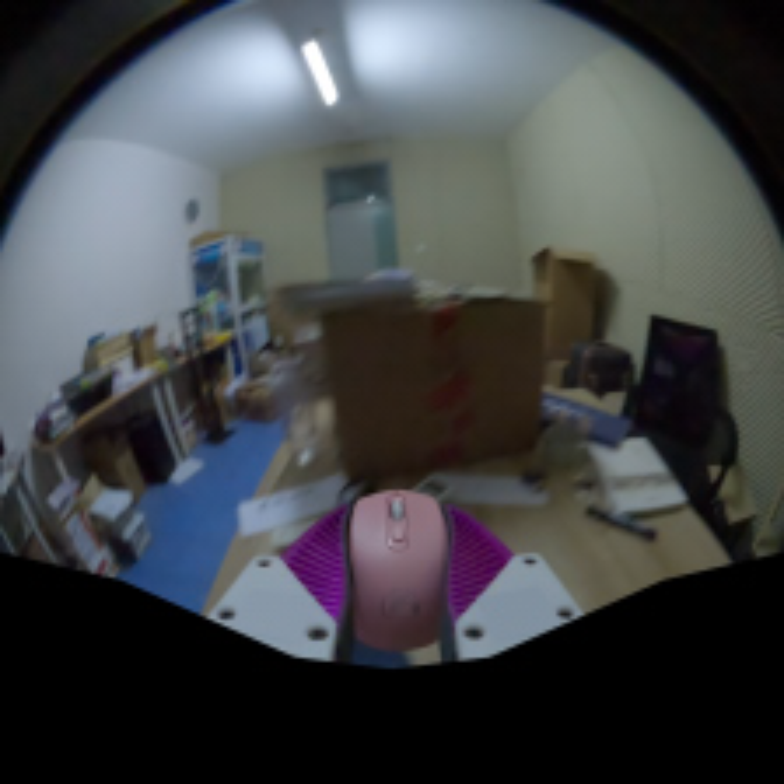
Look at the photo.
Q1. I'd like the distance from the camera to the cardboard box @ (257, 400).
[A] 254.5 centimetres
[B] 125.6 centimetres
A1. A

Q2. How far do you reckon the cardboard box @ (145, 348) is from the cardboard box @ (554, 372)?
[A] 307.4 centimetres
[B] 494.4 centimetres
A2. A

